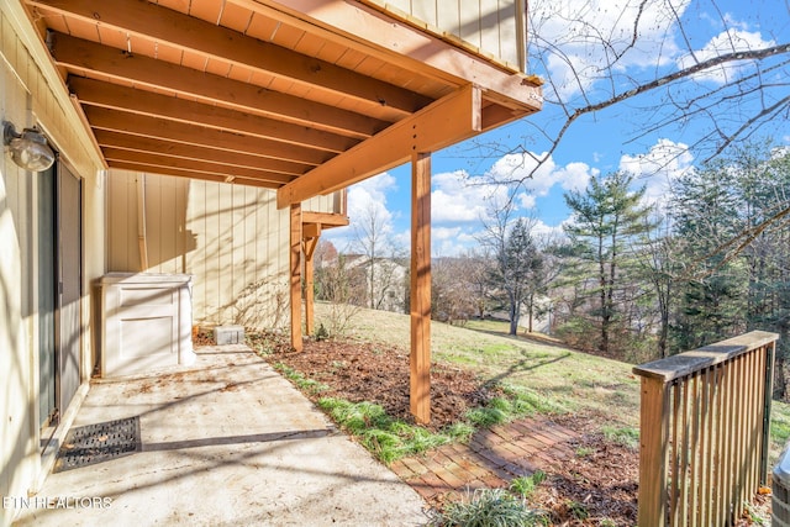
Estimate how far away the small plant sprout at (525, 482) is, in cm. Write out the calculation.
Edges: (541, 470), (519, 496)
True span: about 19.8 cm
Span in the image = sqrt((541 - 519)^2 + (496 - 470)^2) = 34 px
Focal length: about 370 px
Distance = focal length * true span / span in the image = 370 * 19.8 / 34 = 215.5 cm
